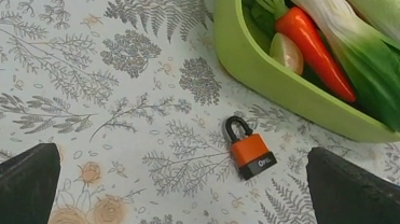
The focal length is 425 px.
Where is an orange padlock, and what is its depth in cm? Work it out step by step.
Position in the image: (249, 152)
Edges: (228, 117), (261, 172)
Span in pixels = sqrt((261 - 228)^2 + (172 - 117)^2) = 64 px
Real span: about 7.3 cm
Distance from the camera = focal length * real span / span in pixels = 425 * 7.3 / 64 = 48.5 cm
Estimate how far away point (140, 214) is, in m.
0.393
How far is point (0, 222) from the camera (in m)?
0.105
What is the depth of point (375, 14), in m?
0.556
